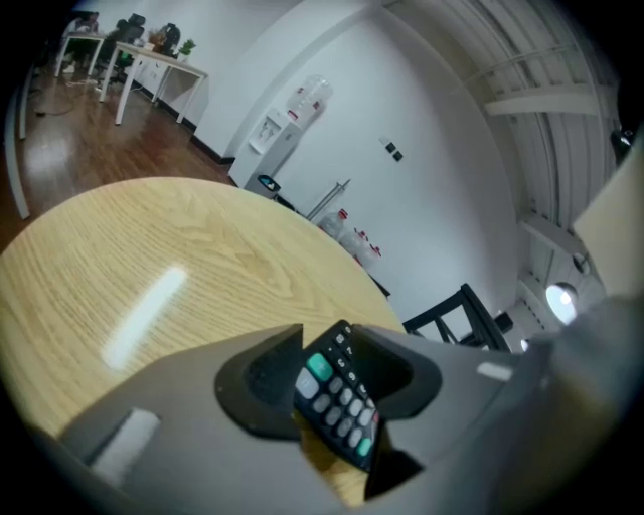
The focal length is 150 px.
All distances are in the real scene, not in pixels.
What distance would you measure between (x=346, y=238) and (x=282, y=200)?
79.8 centimetres

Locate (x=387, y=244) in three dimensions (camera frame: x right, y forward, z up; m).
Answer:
(0.829, 1.811, 0.113)

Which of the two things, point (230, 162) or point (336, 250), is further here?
point (230, 162)

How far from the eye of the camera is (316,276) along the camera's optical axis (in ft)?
0.753

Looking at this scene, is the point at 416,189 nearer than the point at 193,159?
No

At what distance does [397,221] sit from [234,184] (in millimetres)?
1785

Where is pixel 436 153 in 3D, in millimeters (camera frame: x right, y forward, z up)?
(1179, 1171, 1039)

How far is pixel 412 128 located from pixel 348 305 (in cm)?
176.4

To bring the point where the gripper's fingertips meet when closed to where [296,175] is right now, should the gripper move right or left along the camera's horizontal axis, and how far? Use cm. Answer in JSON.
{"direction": "left", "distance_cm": 27.0}

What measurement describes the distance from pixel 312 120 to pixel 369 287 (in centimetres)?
156.7

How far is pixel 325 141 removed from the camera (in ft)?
4.123

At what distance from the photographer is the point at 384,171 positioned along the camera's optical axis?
1.364m

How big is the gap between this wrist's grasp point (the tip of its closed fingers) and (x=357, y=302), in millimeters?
167

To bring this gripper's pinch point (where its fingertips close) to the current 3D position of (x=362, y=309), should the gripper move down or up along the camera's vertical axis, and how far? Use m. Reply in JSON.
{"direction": "down", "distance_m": 0.047}

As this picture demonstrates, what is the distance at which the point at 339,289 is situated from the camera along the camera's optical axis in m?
0.251

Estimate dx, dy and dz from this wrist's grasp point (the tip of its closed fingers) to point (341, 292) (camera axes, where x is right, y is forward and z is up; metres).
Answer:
(0.025, 0.139, -0.011)

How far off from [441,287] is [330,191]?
2.327m

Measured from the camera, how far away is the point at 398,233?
1.714 meters

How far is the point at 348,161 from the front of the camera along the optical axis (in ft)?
4.420

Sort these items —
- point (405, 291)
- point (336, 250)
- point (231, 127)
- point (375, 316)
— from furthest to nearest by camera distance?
1. point (405, 291)
2. point (231, 127)
3. point (336, 250)
4. point (375, 316)

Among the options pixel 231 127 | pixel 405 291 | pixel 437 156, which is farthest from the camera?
pixel 405 291

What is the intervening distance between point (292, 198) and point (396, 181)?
1132mm

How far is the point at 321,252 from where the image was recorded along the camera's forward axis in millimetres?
284

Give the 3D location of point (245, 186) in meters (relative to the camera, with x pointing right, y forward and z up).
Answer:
(-0.696, 1.226, 0.612)

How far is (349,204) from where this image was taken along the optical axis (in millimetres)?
1586

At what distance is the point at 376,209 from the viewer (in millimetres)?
1589
